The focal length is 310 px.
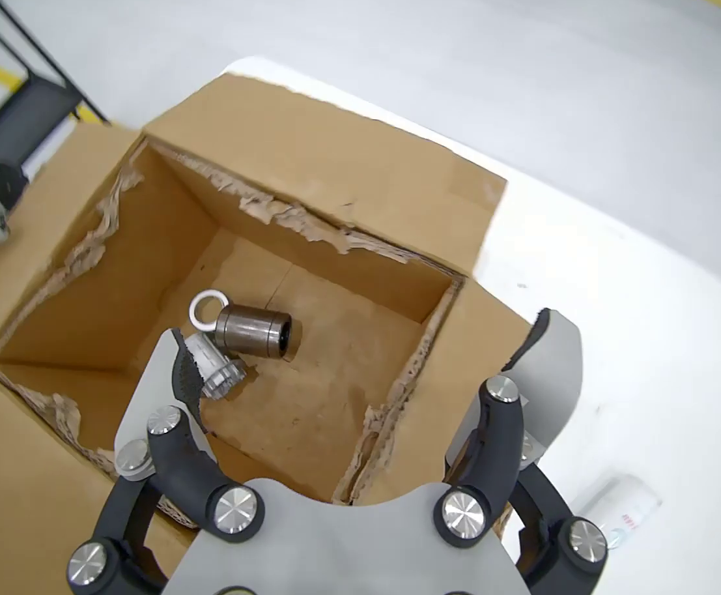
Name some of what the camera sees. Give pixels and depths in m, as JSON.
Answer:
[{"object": "box", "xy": [325, 153], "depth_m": 0.259}]

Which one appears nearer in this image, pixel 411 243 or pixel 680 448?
pixel 411 243

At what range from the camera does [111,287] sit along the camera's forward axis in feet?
1.010

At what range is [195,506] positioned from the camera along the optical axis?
6.0 cm

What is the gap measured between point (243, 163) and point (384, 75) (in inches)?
56.30

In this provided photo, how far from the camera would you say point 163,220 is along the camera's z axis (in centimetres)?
33.2

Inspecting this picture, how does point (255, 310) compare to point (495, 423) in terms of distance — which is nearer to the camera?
point (495, 423)

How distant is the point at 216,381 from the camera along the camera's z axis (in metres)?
0.327

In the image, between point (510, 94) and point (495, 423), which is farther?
point (510, 94)

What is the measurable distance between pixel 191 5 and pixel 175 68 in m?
0.507

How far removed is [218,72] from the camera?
56.91 inches

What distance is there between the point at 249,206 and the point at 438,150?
16.9 cm

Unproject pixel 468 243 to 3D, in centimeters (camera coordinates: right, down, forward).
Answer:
(7.8, -4.0, 23.1)

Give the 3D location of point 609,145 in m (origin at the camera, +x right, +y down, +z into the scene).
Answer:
(1.002, -0.615, 1.188)

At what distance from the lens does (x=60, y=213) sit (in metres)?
0.254

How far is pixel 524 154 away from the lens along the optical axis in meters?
1.200

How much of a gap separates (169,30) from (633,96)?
7.537ft

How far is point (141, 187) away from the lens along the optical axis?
29.2cm
